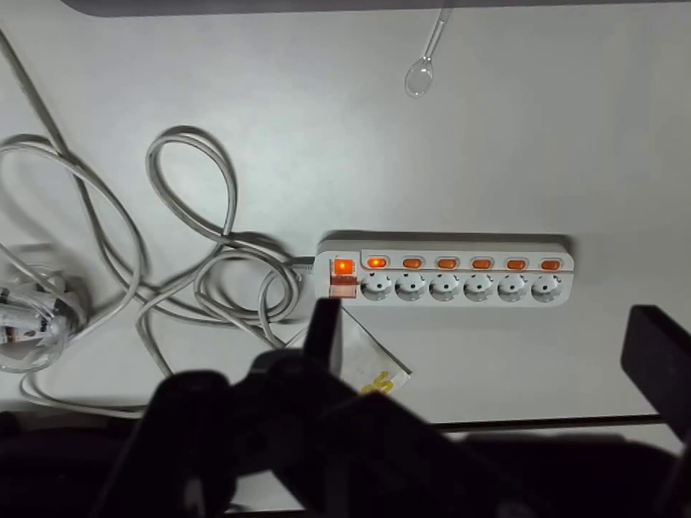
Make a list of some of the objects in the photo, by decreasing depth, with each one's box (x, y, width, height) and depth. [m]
- white power strip: [314, 235, 260, 73]; 0.638 m
- clear plastic spoon: [405, 8, 48, 91]; 0.569 m

